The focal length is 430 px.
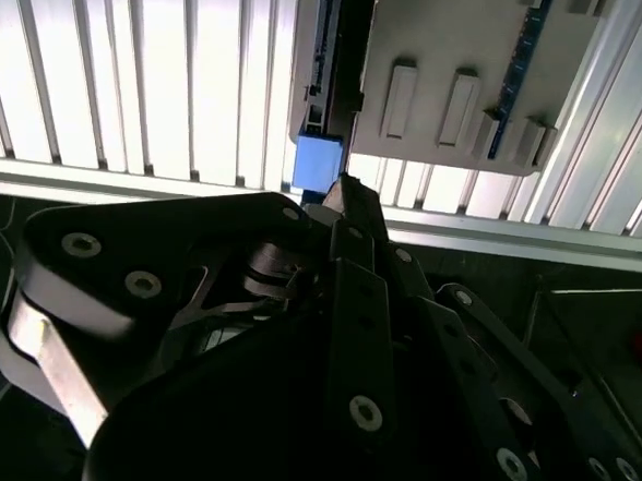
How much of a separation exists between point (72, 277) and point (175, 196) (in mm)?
338

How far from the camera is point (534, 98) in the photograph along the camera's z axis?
325mm

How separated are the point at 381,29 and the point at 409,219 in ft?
0.542

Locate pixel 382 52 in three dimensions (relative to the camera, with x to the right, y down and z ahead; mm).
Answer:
(45, -136, 310)

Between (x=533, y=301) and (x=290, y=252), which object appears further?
(x=533, y=301)

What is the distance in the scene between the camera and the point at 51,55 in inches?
12.77

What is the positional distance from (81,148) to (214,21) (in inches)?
6.32

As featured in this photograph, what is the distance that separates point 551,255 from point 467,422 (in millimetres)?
391

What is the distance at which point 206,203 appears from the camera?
102 mm

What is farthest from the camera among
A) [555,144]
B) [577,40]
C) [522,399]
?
[555,144]

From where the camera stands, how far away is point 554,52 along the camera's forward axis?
0.308 m

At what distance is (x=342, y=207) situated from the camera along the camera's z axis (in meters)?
0.143

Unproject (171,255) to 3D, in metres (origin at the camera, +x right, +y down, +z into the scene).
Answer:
(-0.029, 0.003, 0.083)

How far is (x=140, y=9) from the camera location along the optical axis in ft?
1.007

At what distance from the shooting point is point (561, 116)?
33.8 centimetres

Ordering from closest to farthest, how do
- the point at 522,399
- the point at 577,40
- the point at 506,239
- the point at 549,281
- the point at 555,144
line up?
1. the point at 522,399
2. the point at 577,40
3. the point at 555,144
4. the point at 506,239
5. the point at 549,281

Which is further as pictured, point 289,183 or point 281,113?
point 289,183

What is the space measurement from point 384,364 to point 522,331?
163.6 centimetres

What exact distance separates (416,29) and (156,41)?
191 millimetres

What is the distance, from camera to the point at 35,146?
36.4 centimetres

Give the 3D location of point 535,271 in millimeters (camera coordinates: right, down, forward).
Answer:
(696, 99, 1394)

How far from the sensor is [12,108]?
1.140 ft

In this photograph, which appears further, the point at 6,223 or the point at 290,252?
the point at 6,223
